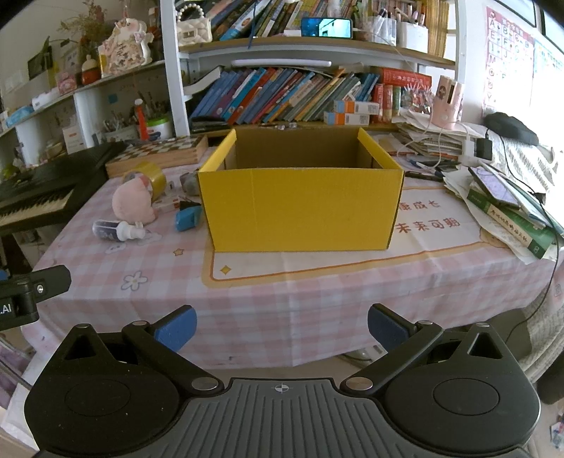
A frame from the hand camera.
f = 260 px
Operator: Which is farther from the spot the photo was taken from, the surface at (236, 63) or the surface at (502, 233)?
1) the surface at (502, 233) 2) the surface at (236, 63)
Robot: 2) the surface at (236, 63)
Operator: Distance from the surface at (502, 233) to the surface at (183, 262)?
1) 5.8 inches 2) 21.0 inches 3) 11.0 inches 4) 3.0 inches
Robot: 2) 21.0 inches
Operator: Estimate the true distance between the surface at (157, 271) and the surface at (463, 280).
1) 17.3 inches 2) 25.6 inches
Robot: 1) 17.3 inches
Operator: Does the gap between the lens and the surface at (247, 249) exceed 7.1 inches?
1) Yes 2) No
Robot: 1) Yes
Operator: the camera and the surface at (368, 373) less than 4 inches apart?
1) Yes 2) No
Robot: 1) Yes
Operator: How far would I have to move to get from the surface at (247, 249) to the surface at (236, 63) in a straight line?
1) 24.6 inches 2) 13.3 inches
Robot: 1) 24.6 inches
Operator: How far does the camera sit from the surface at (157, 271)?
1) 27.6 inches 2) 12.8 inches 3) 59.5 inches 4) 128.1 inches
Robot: 2) 12.8 inches
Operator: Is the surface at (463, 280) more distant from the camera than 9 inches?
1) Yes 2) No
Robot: 1) Yes
